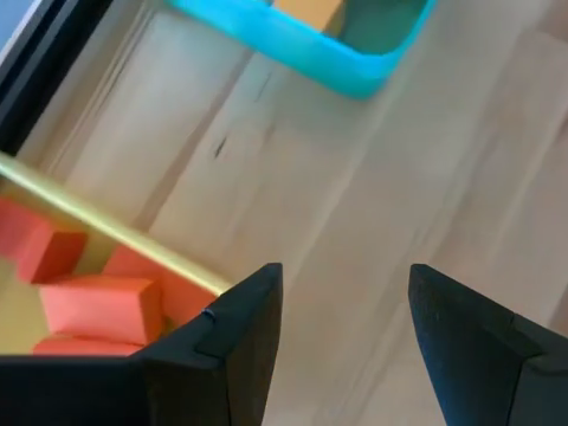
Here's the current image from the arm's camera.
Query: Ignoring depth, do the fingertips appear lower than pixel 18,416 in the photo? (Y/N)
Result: N.
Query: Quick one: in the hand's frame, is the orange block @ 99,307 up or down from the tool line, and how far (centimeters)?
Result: The up/down move of the end effector in its own frame that lines it up with the orange block @ 99,307 is 5.2 cm down.
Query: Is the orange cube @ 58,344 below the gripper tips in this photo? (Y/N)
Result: Y.
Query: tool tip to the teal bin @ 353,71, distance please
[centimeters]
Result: About 11.1 cm.
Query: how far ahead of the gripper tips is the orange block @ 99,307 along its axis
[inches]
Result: Approx. 2.6 in.
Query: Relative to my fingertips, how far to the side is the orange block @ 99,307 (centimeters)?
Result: 11.9 cm left to line up with the orange block @ 99,307.
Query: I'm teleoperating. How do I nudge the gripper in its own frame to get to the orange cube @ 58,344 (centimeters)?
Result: In the gripper frame, the offset from the fingertips to the orange cube @ 58,344 is 14.3 cm left, 7.3 cm down and 6.4 cm forward.
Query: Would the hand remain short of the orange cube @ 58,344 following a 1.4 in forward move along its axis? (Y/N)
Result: Y
